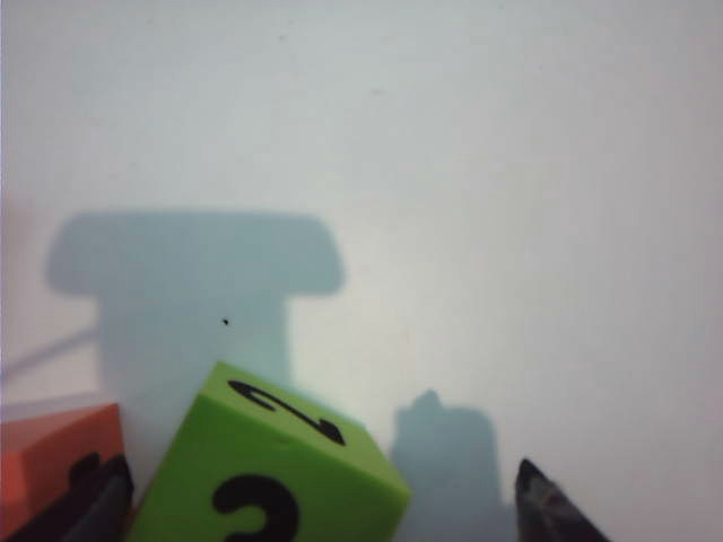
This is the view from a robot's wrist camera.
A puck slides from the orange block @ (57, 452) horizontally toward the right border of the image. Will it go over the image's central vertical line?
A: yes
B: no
A

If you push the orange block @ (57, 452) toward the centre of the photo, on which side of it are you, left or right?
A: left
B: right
A

